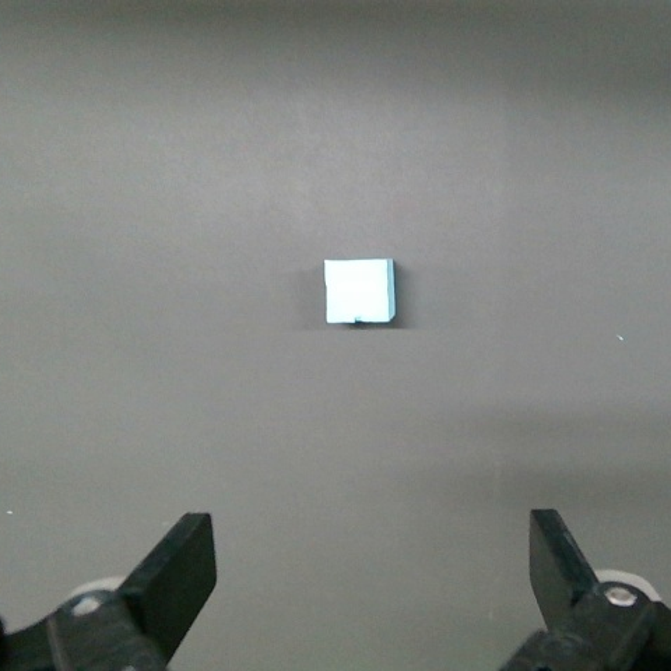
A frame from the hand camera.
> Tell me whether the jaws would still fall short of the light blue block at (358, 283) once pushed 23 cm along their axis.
Yes
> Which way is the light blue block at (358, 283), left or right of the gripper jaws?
left
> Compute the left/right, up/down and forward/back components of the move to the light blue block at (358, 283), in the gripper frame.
Left 3.9 cm, up 8.7 cm, forward 37.8 cm
